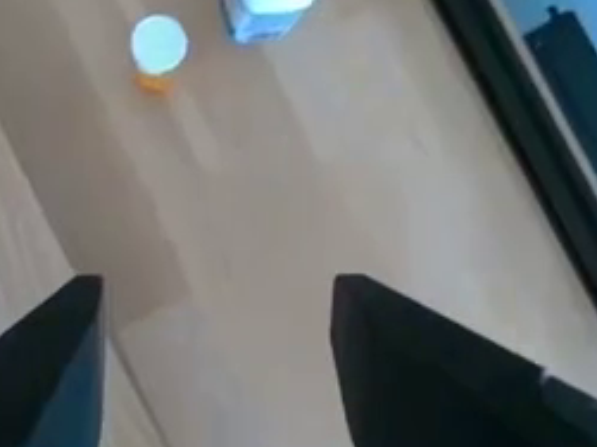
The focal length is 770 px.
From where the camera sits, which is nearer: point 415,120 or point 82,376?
point 82,376

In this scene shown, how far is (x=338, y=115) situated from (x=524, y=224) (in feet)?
0.39

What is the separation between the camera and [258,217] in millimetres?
427

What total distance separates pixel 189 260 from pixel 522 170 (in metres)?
0.19

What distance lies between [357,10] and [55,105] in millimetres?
179

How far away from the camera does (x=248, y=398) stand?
1.380 feet

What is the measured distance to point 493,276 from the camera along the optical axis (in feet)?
1.50

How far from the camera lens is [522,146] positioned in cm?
46.0

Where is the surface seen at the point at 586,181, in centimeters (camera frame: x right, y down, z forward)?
(15.2, -2.4, 45.8)

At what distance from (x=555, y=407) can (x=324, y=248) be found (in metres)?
0.36

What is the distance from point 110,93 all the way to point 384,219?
0.17 meters

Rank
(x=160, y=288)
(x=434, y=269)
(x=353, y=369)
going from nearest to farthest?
(x=353, y=369)
(x=160, y=288)
(x=434, y=269)

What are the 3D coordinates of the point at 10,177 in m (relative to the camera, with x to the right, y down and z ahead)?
(-0.138, -0.022, 0.352)

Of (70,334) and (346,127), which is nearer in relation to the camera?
(70,334)

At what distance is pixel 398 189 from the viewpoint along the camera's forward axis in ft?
1.47

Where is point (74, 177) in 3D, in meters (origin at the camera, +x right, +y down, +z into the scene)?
(-0.120, -0.025, 0.402)

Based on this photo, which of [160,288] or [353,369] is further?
[160,288]

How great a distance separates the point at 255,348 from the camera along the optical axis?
0.42 metres

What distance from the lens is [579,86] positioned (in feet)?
2.94

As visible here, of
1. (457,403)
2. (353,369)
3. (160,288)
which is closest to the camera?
(457,403)

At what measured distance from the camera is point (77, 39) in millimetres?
406

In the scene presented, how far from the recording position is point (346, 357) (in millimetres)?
103

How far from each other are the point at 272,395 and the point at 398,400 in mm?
343
